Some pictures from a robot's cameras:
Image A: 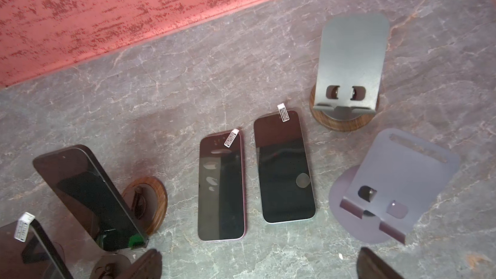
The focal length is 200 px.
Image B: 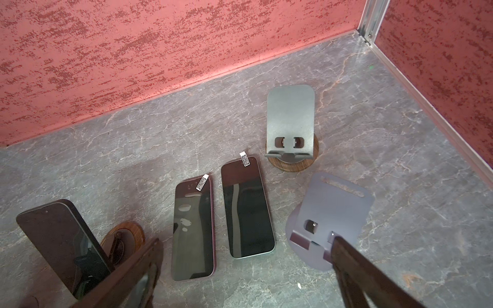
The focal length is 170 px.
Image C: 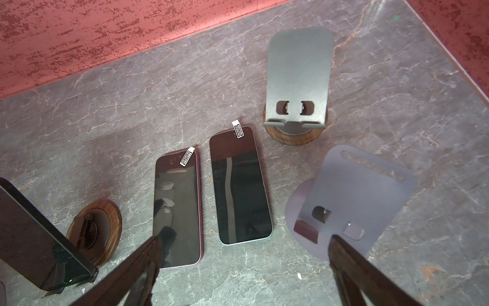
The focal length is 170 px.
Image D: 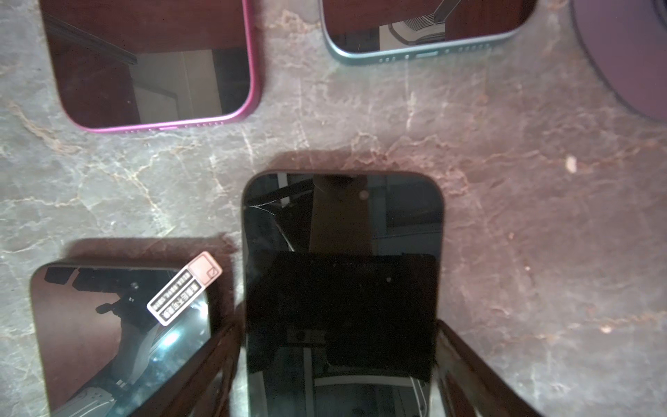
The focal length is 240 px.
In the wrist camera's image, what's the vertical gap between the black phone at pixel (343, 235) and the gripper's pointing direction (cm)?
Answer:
4.0 centimetres up.
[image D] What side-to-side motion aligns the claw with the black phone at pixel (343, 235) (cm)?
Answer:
Just about 0.6 centimetres to the right.
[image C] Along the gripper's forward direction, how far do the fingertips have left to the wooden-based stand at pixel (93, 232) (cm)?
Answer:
11.4 centimetres or so.
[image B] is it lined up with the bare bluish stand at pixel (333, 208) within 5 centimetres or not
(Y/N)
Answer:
N
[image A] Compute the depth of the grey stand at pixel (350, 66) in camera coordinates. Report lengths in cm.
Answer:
Approximately 23.0 centimetres.
